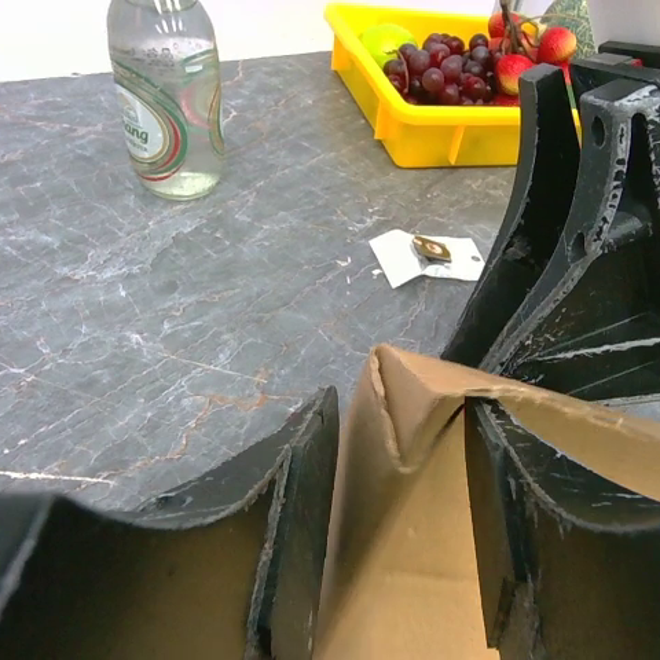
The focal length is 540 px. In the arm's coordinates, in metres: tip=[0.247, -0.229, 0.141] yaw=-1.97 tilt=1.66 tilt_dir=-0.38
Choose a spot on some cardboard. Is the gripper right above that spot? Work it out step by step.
Cardboard: pixel (402, 583)
Going straight down, the gripper lands at: (400, 401)
Gap right in the image ≈ 0.005 m
Gap up in the image ≈ -0.038 m
Image right, in the arm's axes = (cos(yaw), sin(yaw)) = (cos(-1.97), sin(-1.97)) = (-0.389, -0.921)
Image up, in the arm's axes = (-sin(yaw), cos(yaw)) = (0.921, -0.389)
Move = gap right × image right + gap up × image up = 0.005 × (-0.389, -0.921) + (-0.038) × (0.921, -0.389) = (-0.037, 0.010) m
Goal = tip + move = (0.247, -0.229) + (-0.037, 0.010) = (0.210, -0.219) m
Distance to move = √((-0.037)² + 0.010²) = 0.038 m
Lined up (within 0.02 m)? 0.038 ≥ 0.02, so no
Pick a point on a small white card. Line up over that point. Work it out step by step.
Small white card: pixel (402, 264)
Going straight down, the gripper lands at: (400, 401)
Gap right in the image ≈ 0.018 m
Gap up in the image ≈ 0.215 m
Image right, in the arm's axes = (cos(yaw), sin(yaw)) = (cos(-1.97), sin(-1.97)) = (-0.389, -0.921)
Image up, in the arm's axes = (-sin(yaw), cos(yaw)) = (0.921, -0.389)
Move = gap right × image right + gap up × image up = 0.018 × (-0.389, -0.921) + 0.215 × (0.921, -0.389) = (0.191, -0.100) m
Goal = tip + move = (0.247, -0.229) + (0.191, -0.100) = (0.438, -0.329) m
Distance to move = √(0.191² + (-0.100)²) = 0.216 m
Lined up before the move (within 0.02 m)? 0.216 ≥ 0.02, so no
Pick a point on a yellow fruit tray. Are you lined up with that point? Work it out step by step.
Yellow fruit tray: pixel (422, 136)
Going straight down, the gripper lands at: (400, 401)
Gap right in the image ≈ 0.030 m
Gap up in the image ≈ 0.353 m
Image right, in the arm's axes = (cos(yaw), sin(yaw)) = (cos(-1.97), sin(-1.97)) = (-0.389, -0.921)
Image up, in the arm's axes = (-sin(yaw), cos(yaw)) = (0.921, -0.389)
Move = gap right × image right + gap up × image up = 0.030 × (-0.389, -0.921) + 0.353 × (0.921, -0.389) = (0.313, -0.165) m
Goal = tip + move = (0.247, -0.229) + (0.313, -0.165) = (0.560, -0.394) m
Distance to move = √(0.313² + (-0.165)²) = 0.354 m
Lined up (within 0.02 m)? 0.354 ≥ 0.02, so no
